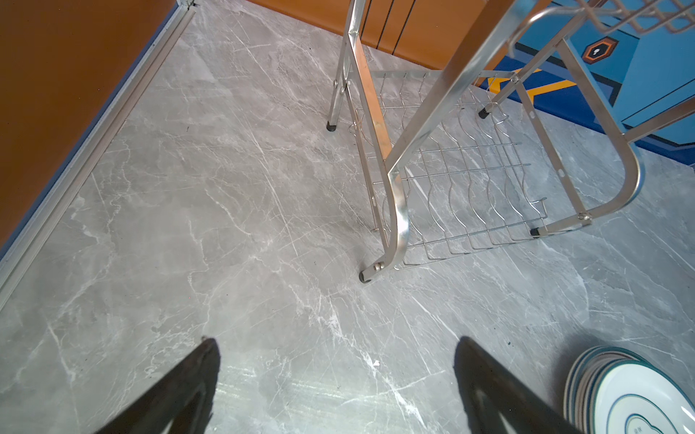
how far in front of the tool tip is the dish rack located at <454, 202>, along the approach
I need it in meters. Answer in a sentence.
Along the gripper's pointing direction, the dish rack located at <454, 202> lies ahead of the fingertips by 0.299 m.
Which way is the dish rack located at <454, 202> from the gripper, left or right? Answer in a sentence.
Aligning the TCP with the dish rack located at <454, 202> requires a shift to the right.
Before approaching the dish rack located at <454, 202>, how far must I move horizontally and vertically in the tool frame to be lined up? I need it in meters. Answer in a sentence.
The in-plane displacement from the gripper axis to the dish rack located at <454, 202> amounts to 0.194 m to the right and 0.076 m down.
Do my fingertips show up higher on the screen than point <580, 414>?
Yes.
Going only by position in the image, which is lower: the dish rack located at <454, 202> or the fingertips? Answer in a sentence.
In the image, the fingertips appear lower than the dish rack located at <454, 202>.
